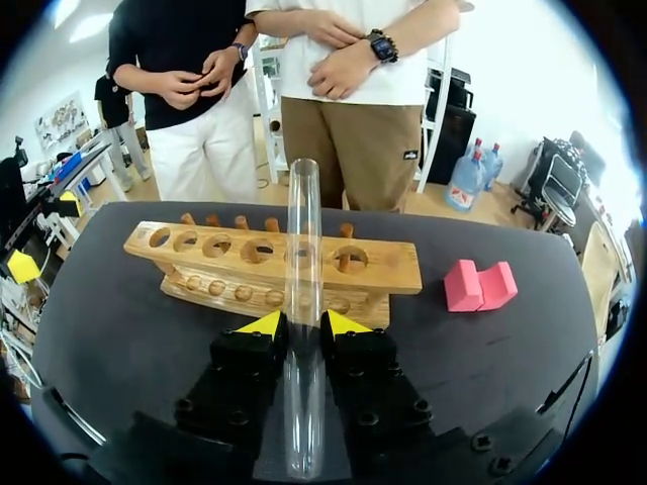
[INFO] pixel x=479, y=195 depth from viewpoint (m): 1.398
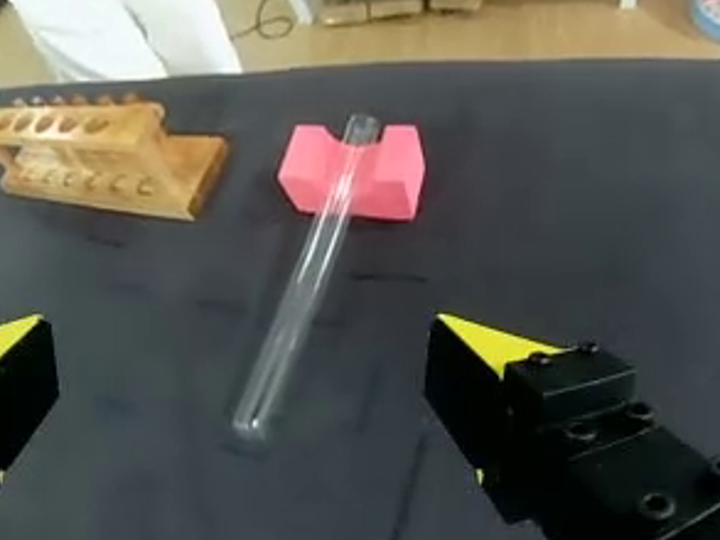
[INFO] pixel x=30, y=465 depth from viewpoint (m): 0.282
